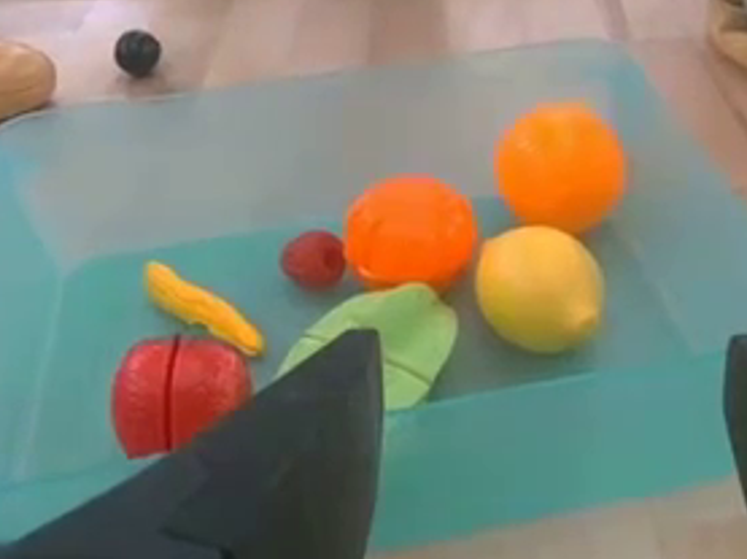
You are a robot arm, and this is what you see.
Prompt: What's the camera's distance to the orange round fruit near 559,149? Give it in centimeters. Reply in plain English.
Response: From the viewpoint of this photo, the orange round fruit near 559,149 is 34.2 centimeters away.

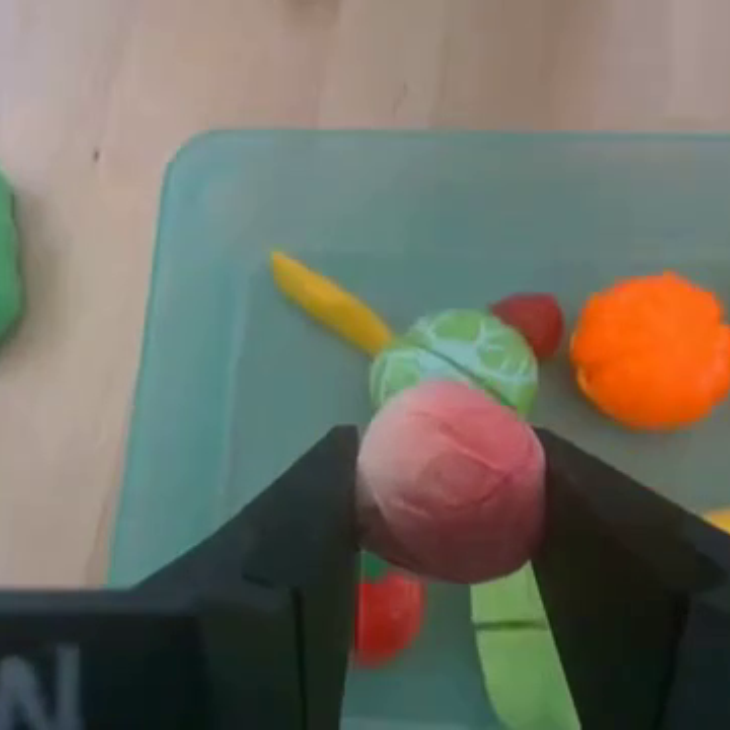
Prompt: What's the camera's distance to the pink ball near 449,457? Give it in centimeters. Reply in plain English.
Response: From the viewpoint of this photo, the pink ball near 449,457 is 8.9 centimeters away.

